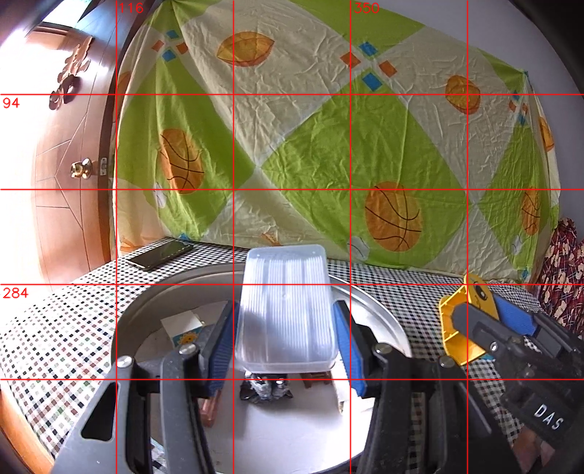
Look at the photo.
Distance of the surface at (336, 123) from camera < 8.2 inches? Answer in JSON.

{"answer": false}

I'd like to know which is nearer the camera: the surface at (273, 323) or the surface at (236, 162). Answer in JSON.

{"answer": "surface at (273, 323)"}

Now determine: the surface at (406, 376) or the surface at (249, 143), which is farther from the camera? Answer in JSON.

{"answer": "surface at (249, 143)"}

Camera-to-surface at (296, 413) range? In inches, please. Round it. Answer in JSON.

{"answer_in": 6}

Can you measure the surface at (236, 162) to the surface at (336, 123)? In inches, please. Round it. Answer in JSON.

{"answer_in": 9}

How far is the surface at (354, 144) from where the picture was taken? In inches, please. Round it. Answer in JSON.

{"answer_in": 16}

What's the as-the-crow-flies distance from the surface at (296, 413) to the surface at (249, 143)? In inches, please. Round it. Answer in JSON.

{"answer_in": 19}

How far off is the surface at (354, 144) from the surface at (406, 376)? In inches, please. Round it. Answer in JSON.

{"answer_in": 18}

